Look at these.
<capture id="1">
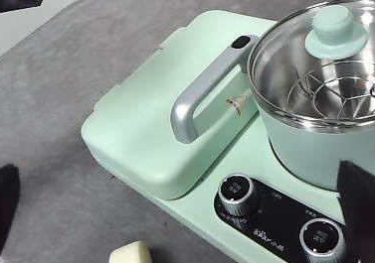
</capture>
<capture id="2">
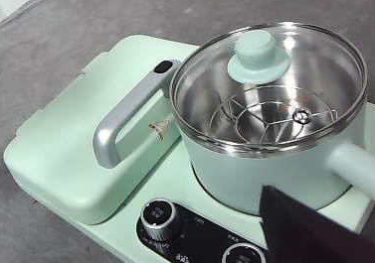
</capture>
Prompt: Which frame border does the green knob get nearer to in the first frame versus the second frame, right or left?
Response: Right

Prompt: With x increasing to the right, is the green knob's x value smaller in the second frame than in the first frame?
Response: Yes

